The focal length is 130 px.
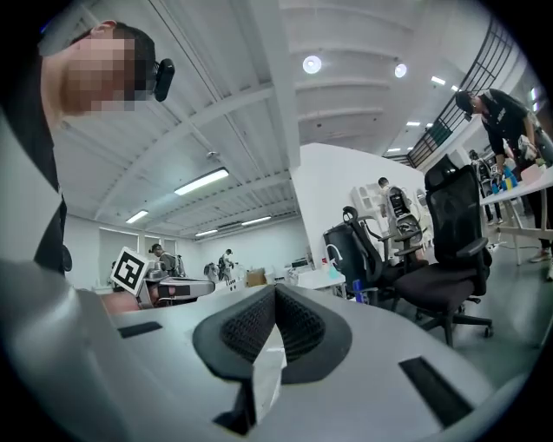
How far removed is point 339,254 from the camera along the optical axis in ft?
4.045

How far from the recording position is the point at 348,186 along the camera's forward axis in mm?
2986

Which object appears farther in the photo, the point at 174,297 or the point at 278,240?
the point at 278,240

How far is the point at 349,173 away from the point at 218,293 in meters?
4.355

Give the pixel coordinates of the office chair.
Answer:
(446, 251)

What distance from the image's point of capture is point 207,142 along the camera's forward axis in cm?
146.5

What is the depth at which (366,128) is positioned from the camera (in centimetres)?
520.1

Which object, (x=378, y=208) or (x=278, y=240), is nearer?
(x=378, y=208)

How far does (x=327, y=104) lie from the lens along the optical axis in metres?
4.161

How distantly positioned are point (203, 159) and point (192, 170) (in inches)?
15.21

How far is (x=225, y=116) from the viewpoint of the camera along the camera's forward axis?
4.508ft

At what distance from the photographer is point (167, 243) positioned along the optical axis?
4518mm

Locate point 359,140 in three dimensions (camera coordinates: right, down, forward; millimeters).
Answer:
(4670, -4505, 5848)

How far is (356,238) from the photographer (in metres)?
1.484

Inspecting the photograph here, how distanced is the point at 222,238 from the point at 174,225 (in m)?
2.001

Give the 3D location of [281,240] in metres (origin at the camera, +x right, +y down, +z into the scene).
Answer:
(0.209, 0.772, 5.217)

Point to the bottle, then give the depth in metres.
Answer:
(357,291), 0.480 metres

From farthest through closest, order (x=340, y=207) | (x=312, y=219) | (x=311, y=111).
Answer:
1. (x=311, y=111)
2. (x=340, y=207)
3. (x=312, y=219)

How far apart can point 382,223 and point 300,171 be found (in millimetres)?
2175
